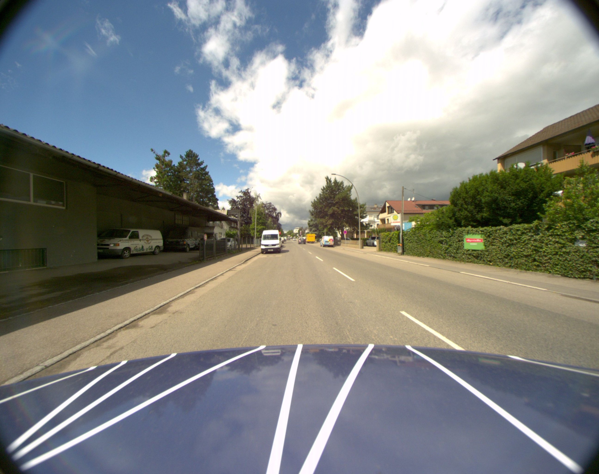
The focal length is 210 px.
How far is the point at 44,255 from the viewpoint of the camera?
9009 mm

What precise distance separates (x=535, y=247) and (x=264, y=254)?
1919cm

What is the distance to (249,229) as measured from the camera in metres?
52.6

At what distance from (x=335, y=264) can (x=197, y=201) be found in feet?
156

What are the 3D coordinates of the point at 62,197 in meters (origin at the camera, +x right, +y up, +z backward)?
(-11.11, 1.94, -9.79)

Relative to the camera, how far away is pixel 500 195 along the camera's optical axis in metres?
9.43

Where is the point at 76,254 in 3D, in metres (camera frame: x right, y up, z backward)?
(-10.98, -0.76, -10.31)

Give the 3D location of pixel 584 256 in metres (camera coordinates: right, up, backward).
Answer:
(9.11, -0.54, -6.75)

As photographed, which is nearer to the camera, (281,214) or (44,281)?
(44,281)

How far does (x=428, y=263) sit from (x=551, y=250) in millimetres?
5279

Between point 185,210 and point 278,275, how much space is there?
634 inches

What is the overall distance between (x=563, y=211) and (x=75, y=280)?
17287 mm

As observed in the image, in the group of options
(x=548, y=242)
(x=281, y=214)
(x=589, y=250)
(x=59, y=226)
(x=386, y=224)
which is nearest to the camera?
(x=589, y=250)

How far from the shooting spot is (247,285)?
778 cm

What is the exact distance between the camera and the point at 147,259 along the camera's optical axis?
13429 millimetres

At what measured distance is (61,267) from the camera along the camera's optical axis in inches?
379

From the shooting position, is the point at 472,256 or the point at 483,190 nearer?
the point at 483,190

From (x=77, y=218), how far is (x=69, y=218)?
15.7 inches

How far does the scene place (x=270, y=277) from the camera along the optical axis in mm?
9231

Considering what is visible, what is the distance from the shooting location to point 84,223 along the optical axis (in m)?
10.7

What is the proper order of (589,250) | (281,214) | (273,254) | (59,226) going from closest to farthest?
(589,250)
(59,226)
(273,254)
(281,214)

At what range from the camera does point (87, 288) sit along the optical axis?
6.63 meters

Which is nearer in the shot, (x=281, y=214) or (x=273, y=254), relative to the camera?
(x=273, y=254)
